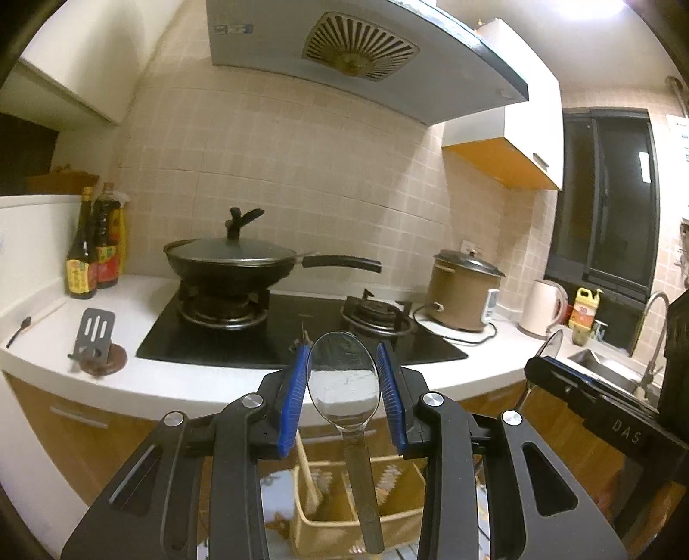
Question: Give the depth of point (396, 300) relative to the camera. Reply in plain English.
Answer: Roughly 1058 millimeters.

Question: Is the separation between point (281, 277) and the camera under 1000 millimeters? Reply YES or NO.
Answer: YES

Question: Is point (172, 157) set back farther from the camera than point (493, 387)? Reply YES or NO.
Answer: YES

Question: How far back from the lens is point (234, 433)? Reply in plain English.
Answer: It's 61 millimeters away.

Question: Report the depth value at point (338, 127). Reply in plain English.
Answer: Around 814 millimeters.

